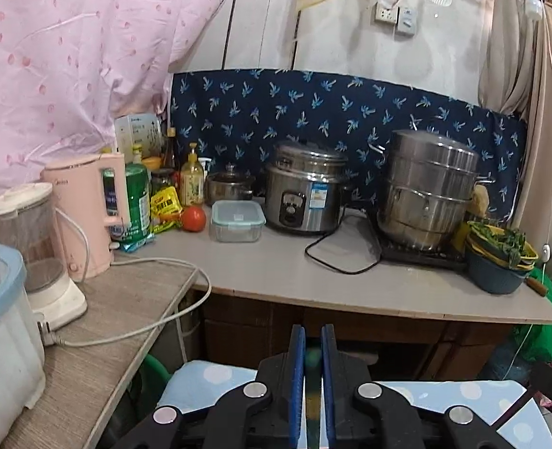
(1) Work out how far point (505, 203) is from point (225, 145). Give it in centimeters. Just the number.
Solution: 113.5
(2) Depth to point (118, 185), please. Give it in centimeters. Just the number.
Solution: 54.9
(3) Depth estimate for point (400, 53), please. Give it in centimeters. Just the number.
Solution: 98.5
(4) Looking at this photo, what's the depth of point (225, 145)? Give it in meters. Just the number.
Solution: 1.146
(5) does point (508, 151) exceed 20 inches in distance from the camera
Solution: yes
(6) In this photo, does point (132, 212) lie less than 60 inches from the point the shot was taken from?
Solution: yes
